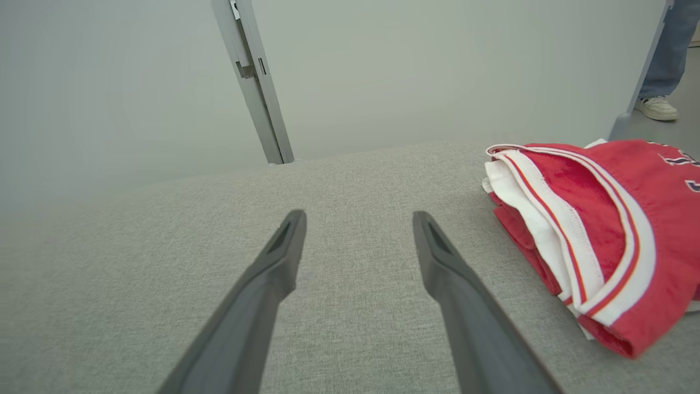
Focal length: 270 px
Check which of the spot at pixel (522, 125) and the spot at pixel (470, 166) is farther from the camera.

spot at pixel (522, 125)

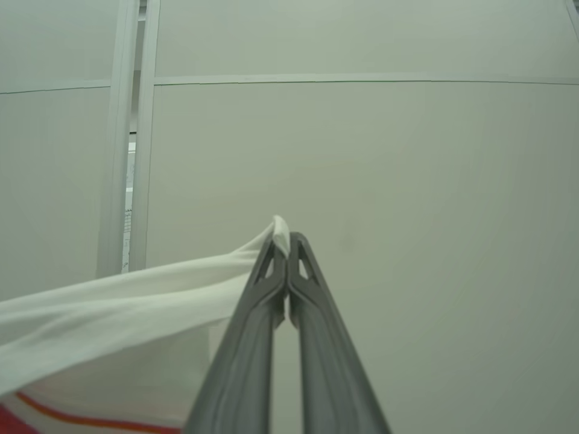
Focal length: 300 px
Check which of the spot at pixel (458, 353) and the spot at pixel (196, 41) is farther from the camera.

spot at pixel (196, 41)

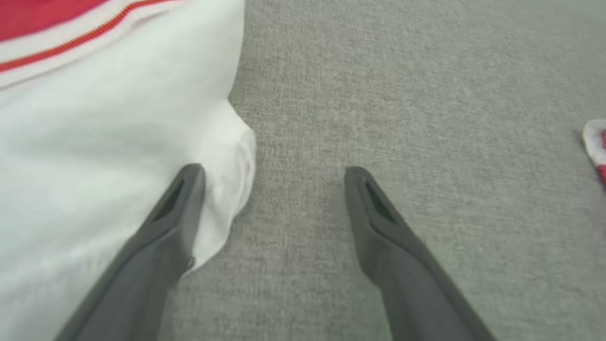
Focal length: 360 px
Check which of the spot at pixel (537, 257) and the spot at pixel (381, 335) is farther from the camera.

spot at pixel (537, 257)

